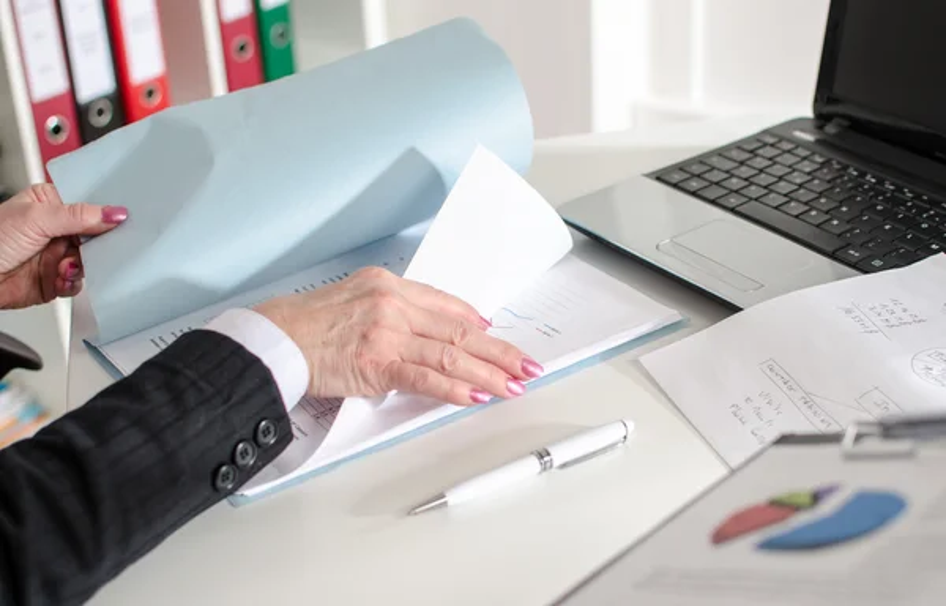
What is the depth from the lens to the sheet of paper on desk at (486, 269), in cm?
87.9
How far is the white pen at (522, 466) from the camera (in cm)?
71.0
